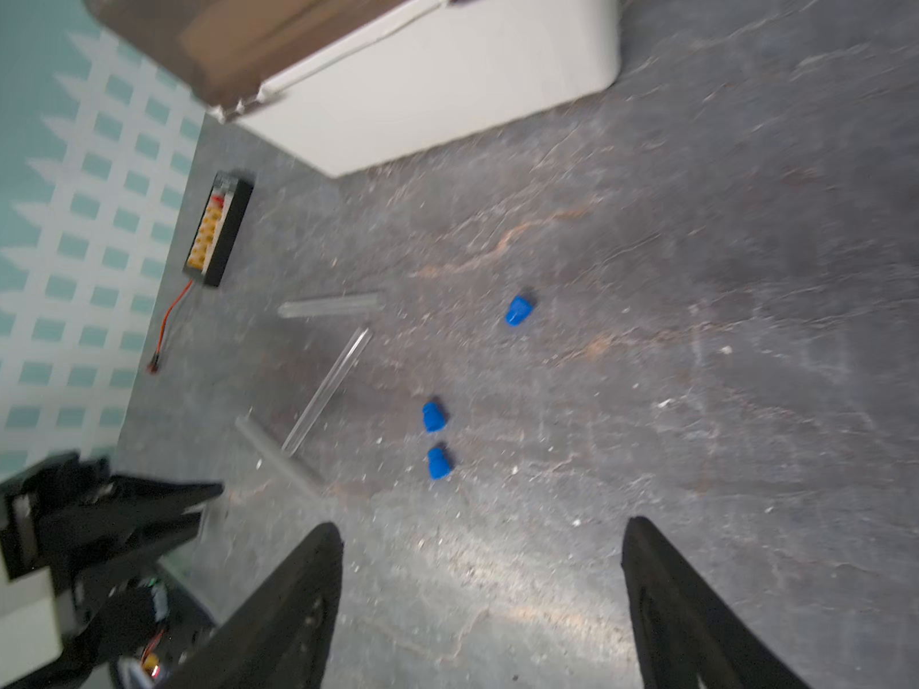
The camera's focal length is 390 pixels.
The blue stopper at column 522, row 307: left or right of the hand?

right

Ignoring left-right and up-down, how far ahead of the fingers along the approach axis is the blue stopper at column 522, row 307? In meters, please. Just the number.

0.212

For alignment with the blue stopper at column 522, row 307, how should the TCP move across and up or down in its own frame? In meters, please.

0.032 to the right / 0.028 down

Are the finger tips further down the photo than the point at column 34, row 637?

no

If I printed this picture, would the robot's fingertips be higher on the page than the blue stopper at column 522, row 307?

no

